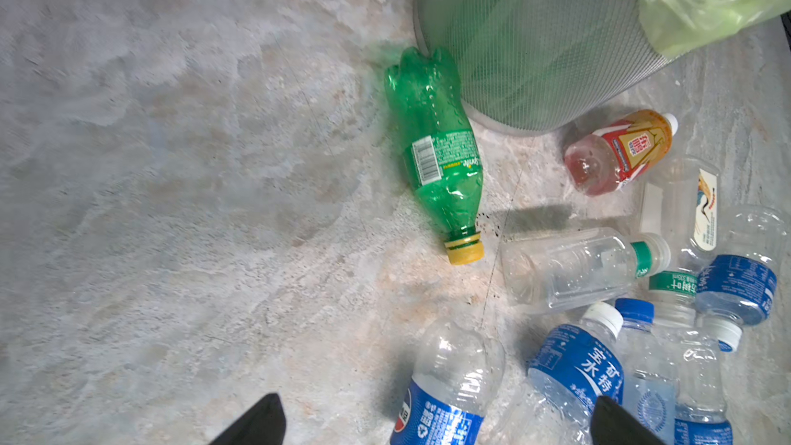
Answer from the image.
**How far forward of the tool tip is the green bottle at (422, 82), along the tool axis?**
8 in.

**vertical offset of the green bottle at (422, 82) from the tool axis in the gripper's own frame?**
3 in up.

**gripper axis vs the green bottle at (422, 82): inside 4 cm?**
No.

